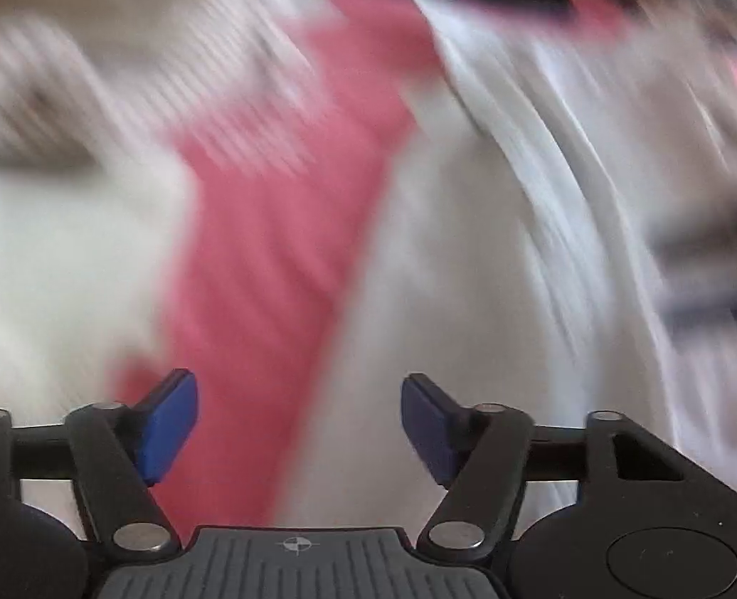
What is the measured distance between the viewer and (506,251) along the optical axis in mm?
319

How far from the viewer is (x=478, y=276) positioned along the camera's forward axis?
304mm

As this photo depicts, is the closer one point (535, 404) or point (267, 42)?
point (535, 404)

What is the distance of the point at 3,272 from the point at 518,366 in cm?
25.8

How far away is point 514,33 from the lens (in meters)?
0.545

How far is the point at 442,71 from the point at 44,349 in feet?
1.361

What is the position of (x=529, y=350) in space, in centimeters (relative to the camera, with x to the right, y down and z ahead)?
(8.5, 2.7, 27.7)

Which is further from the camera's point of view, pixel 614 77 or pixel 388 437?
pixel 614 77

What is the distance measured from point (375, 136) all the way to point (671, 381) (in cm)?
27.0

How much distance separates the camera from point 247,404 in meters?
0.252

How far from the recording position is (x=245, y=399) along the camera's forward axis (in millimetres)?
254

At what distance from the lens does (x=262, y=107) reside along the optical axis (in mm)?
405

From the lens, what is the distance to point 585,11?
635mm

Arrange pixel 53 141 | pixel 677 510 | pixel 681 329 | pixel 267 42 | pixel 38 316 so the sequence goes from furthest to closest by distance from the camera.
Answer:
pixel 267 42, pixel 681 329, pixel 53 141, pixel 38 316, pixel 677 510

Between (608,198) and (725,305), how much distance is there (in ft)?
0.382

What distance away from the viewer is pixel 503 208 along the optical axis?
34.4cm

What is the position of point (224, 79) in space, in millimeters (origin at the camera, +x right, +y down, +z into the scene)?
(-93, -146, 328)

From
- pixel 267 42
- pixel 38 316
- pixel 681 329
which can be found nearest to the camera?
pixel 38 316

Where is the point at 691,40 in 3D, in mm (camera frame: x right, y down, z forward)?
(396, -292, 504)

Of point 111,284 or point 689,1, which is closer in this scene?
point 111,284

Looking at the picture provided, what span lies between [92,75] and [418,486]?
0.252 metres

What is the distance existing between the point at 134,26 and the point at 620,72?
486 millimetres

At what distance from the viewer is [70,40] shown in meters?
0.206
